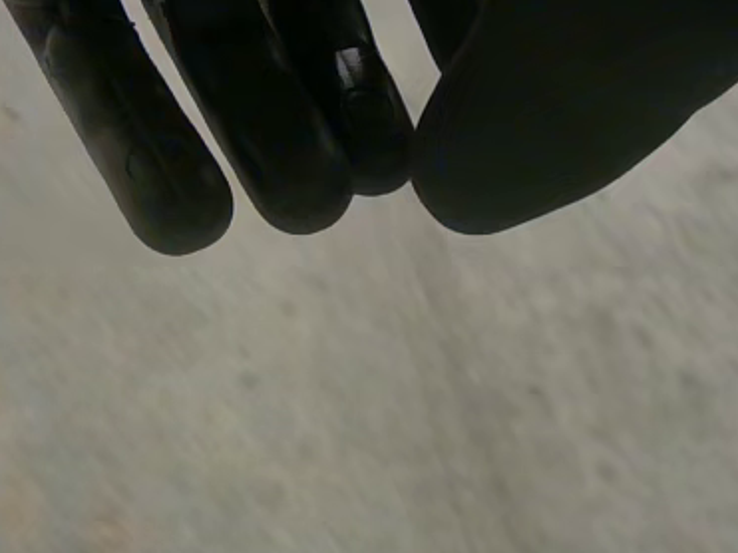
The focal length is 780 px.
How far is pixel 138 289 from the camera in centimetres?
59.1

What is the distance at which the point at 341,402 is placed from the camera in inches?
22.99

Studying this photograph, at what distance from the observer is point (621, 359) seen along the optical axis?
0.62m

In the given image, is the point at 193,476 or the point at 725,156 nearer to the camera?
the point at 193,476

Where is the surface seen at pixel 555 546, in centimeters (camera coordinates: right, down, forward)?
(13.6, 19.6, 57.3)

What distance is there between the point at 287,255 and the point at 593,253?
254 mm

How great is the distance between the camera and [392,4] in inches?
27.54

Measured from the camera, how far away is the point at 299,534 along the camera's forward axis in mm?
554

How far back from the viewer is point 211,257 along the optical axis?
0.60 metres

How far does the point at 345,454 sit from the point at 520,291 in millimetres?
190

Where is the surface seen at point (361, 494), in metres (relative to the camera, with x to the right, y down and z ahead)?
(-0.005, 0.156, 0.566)

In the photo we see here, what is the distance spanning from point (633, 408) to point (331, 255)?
266 mm

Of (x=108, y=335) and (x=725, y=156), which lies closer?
(x=108, y=335)

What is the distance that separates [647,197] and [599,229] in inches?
2.25

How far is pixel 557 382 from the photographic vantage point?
61.0cm

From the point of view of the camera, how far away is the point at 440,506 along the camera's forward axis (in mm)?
571

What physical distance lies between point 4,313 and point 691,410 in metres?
0.53

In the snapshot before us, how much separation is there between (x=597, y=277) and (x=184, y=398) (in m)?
0.34

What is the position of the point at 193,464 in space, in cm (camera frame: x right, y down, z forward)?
(-12.3, 13.2, 55.8)

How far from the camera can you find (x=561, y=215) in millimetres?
654
